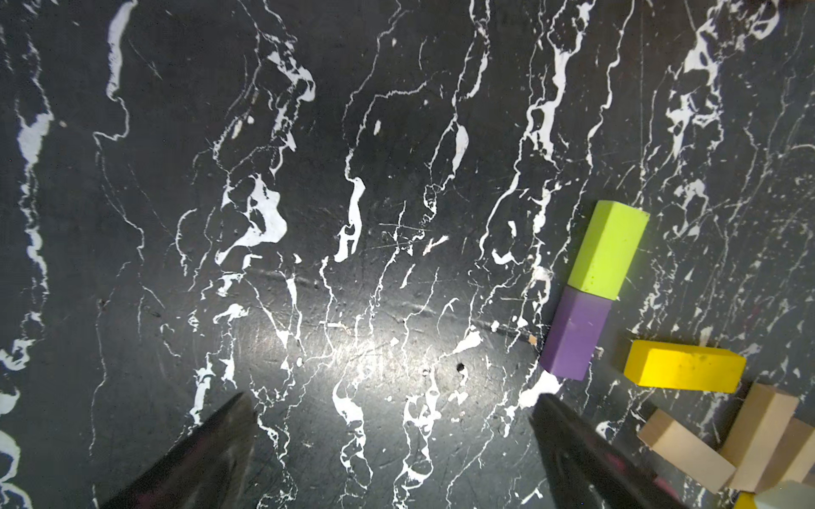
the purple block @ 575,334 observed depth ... 20 cm
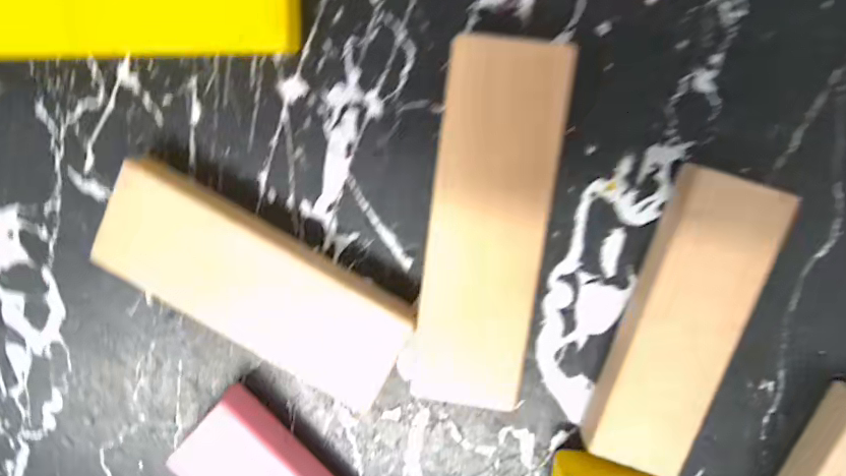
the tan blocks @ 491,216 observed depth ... 17 cm
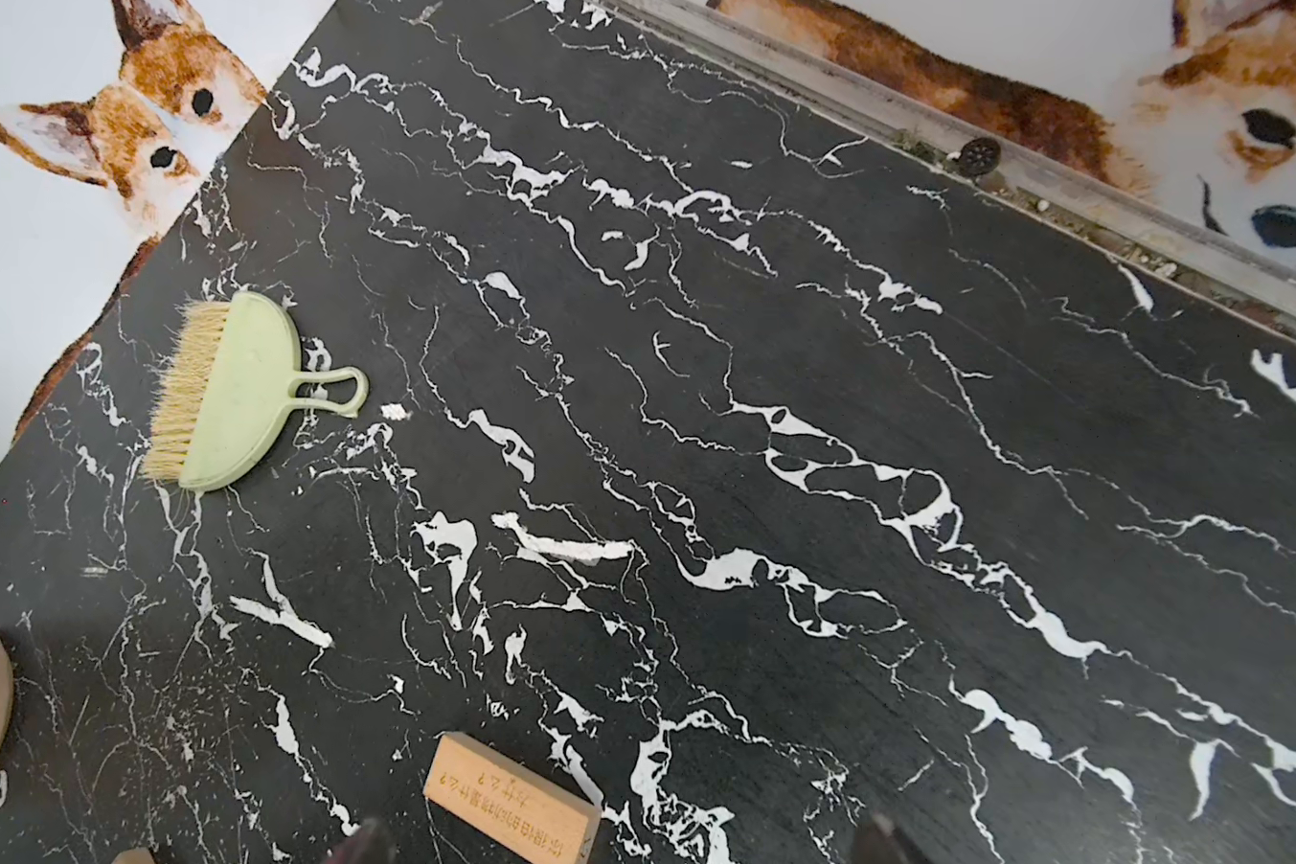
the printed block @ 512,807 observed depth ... 26 cm
